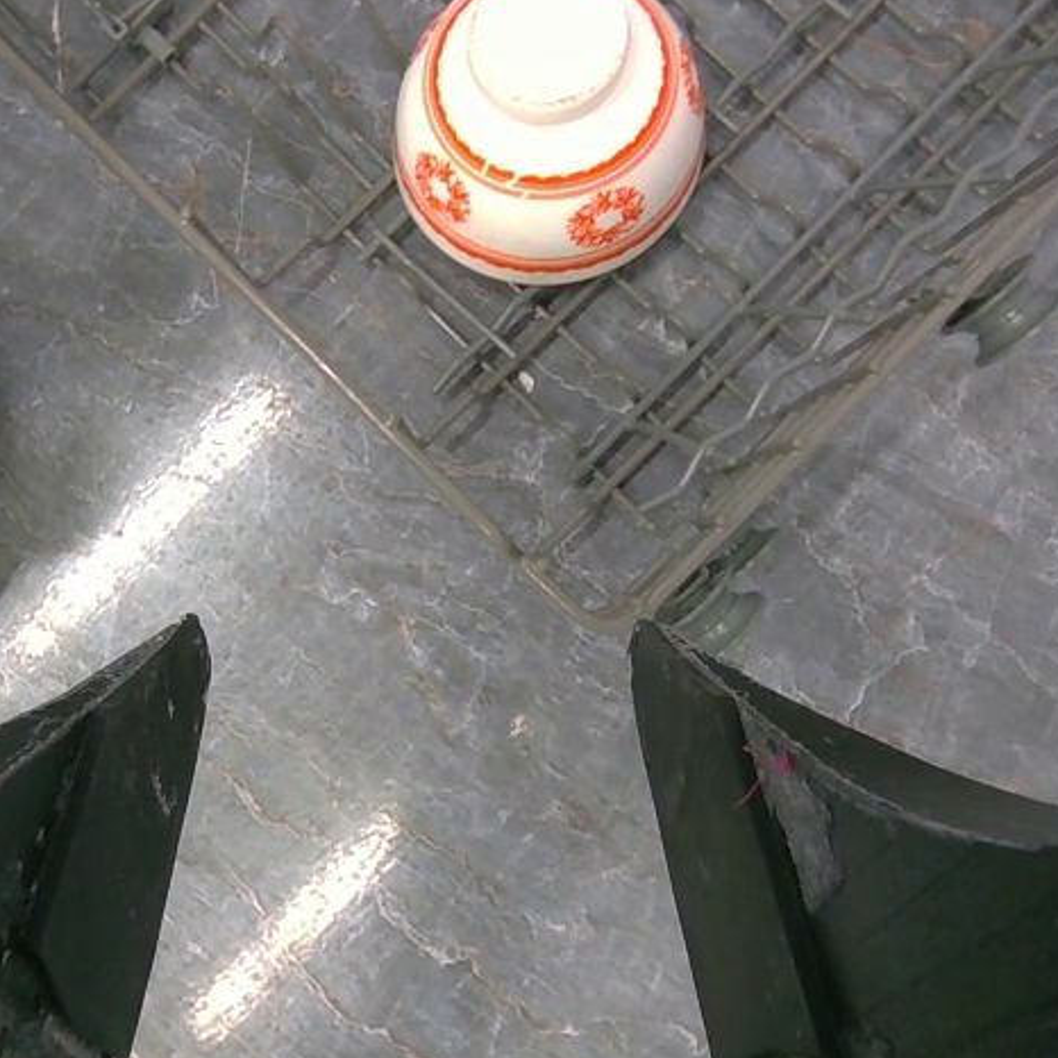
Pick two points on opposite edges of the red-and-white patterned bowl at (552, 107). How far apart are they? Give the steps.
Actual size ~ 10.3 cm
Opposite edges: (396, 130), (702, 130)
Apparent size = 702 - 396 = 306 px
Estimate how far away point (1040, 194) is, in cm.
23.8
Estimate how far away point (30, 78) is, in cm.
34.6
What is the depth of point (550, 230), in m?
0.30
